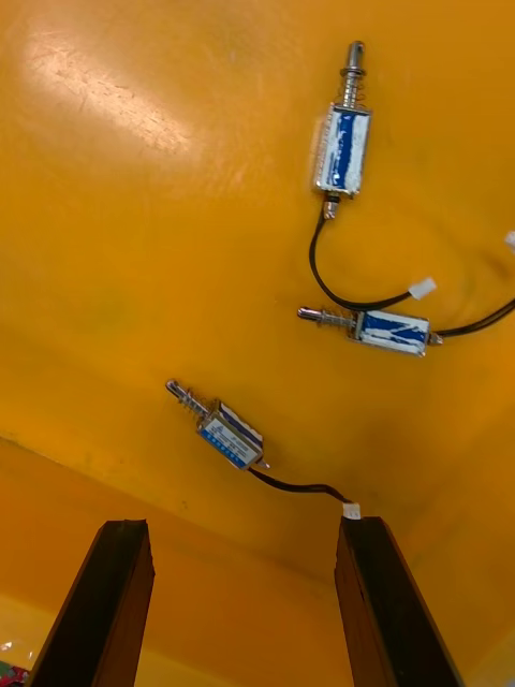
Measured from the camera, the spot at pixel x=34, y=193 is 16.7 cm away.
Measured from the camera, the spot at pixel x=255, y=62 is 15.6 cm away.
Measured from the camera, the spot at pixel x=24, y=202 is 16.7 cm away.
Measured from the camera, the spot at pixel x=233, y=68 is 15.6 cm away.
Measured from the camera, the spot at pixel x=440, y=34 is 15.5 cm away.
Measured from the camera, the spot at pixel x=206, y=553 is 20.6 cm away.
